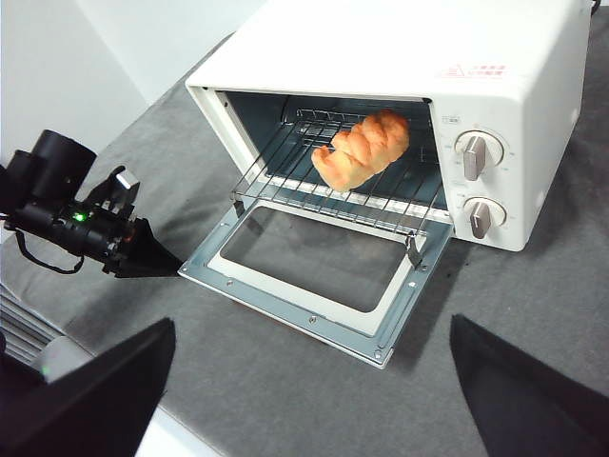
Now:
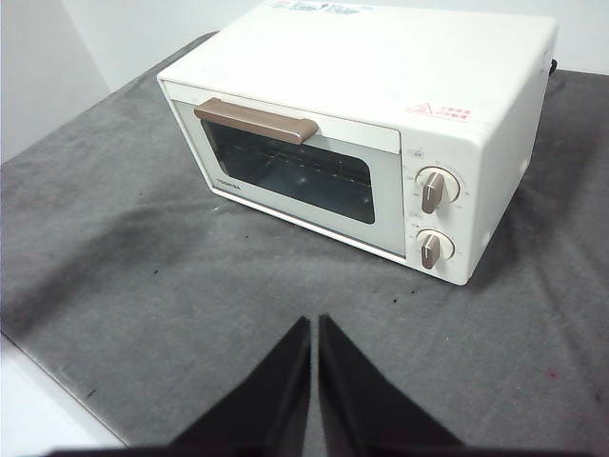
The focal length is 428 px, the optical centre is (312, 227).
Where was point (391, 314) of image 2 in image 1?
[447, 289]
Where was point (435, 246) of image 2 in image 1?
[484, 213]
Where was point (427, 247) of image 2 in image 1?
[476, 215]
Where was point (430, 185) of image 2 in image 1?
[471, 150]
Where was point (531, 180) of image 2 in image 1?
[584, 130]
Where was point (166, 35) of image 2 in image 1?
[192, 42]
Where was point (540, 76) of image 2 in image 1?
[580, 16]
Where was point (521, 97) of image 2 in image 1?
[560, 42]
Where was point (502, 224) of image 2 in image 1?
[557, 181]
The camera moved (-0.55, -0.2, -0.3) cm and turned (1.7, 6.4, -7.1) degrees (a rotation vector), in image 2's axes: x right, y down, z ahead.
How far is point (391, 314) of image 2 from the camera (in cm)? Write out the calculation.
In image 1: (447, 289)
Lens distortion: small
With the camera's turn undone = (447, 289) rotated by (-1.7, -6.4, 7.1) degrees = (388, 313)
Shift in x = 388 − 391 = -3 px, too small to triangulate
Depth ≈ 45.0 cm
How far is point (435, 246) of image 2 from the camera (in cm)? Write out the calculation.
In image 1: (484, 213)
Lens distortion: small
With the camera's turn undone = (484, 213) rotated by (-1.7, -6.4, 7.1) degrees = (430, 244)
Shift in x = 430 − 435 = -5 px, too small to triangulate
Depth ≈ 39.4 cm
